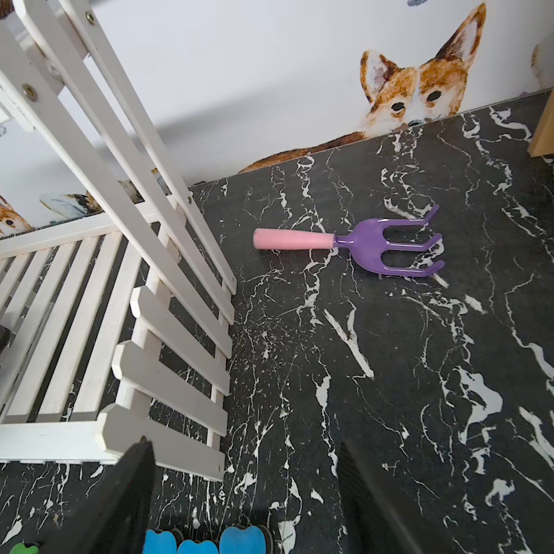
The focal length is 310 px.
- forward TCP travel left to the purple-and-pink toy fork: 27.2 centimeters
